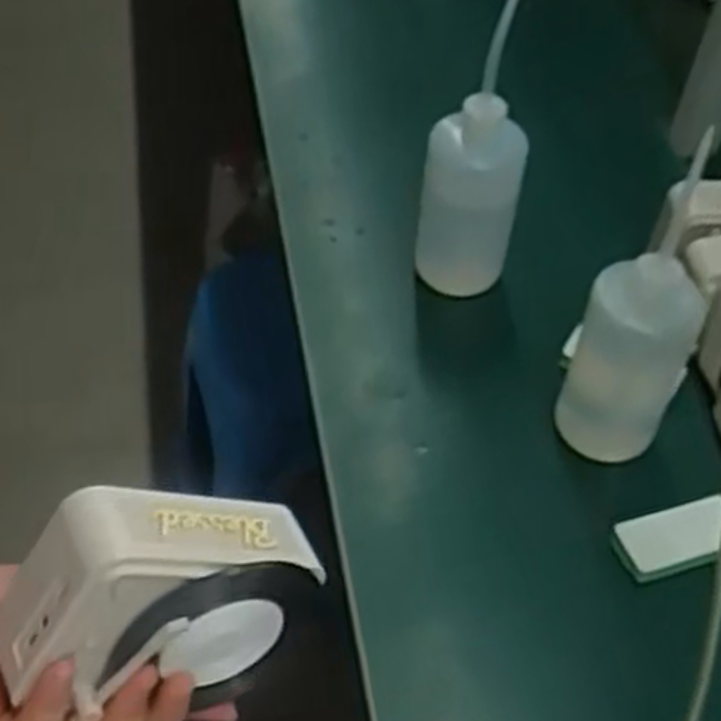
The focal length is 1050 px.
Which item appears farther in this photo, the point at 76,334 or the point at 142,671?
the point at 76,334

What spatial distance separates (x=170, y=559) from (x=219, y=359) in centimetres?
87.5

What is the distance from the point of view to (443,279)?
2.853ft

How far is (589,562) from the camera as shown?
28.24 inches

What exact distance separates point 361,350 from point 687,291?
0.883ft

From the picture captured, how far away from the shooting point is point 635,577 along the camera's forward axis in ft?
2.324

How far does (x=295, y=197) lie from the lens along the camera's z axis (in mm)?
934

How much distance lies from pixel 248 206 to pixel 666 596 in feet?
3.253

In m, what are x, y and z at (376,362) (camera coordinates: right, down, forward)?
(0.012, 0.002, 0.835)

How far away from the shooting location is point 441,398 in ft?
2.696

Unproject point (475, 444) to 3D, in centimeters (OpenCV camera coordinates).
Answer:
(8.7, 6.4, 78.9)

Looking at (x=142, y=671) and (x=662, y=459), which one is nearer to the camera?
(x=142, y=671)

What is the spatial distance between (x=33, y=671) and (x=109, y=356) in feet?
4.111

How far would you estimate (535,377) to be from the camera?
2.716ft

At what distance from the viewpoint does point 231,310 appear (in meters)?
1.277

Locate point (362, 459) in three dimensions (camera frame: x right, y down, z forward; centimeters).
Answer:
(0.2, 7.3, 76.7)

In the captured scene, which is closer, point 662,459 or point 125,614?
point 125,614

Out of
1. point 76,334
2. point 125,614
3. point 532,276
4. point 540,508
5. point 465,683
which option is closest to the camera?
point 125,614

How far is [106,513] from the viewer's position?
424mm

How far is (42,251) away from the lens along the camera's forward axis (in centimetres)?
171.1

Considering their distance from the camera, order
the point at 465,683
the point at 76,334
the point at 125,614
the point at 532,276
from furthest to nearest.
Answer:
1. the point at 76,334
2. the point at 532,276
3. the point at 465,683
4. the point at 125,614

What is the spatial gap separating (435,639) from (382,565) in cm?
6.3

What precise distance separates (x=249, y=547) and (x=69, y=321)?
1300mm
